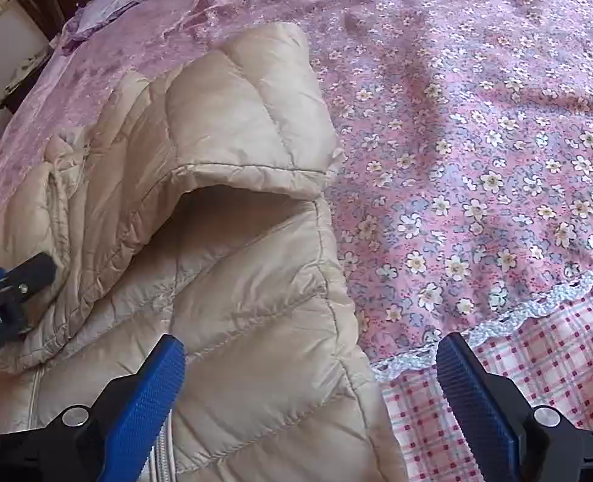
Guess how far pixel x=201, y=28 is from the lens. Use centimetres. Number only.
48.3
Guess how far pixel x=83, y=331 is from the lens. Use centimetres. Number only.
19.1
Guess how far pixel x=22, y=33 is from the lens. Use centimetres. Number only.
142.0
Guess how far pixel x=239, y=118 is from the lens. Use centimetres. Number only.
17.1
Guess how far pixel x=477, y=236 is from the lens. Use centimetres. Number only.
15.0
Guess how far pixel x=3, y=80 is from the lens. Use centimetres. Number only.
156.1
